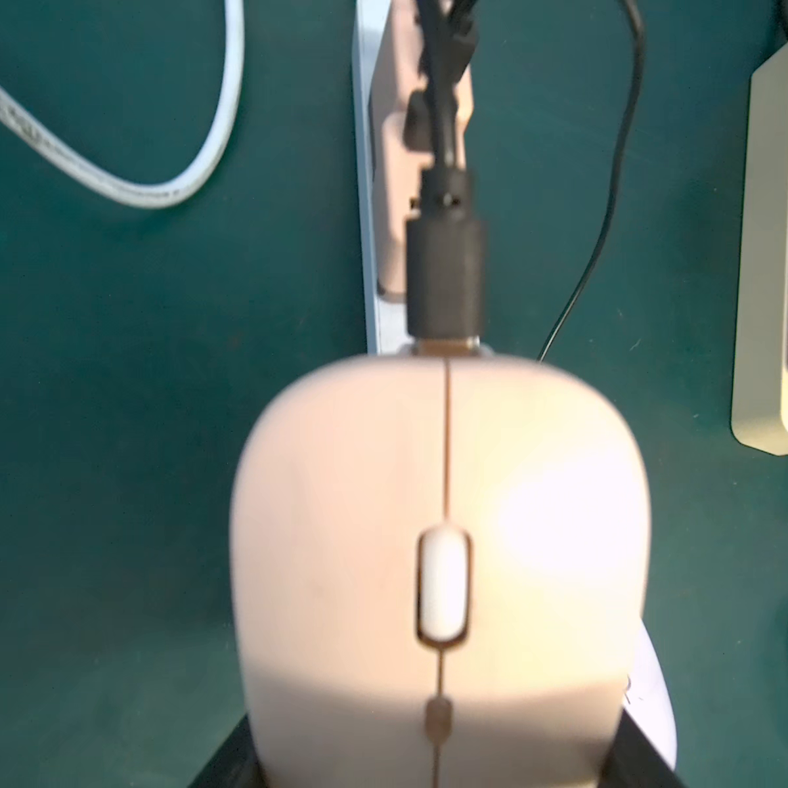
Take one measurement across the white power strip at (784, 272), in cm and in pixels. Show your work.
Real size ~ 23.6 cm
Edges: (783, 47), (786, 454)
Size in the image = sqrt((786 - 783)**2 + (454 - 47)**2) = 407 px
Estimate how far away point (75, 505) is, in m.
0.157
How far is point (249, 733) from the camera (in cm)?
6.5
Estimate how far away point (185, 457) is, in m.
0.169
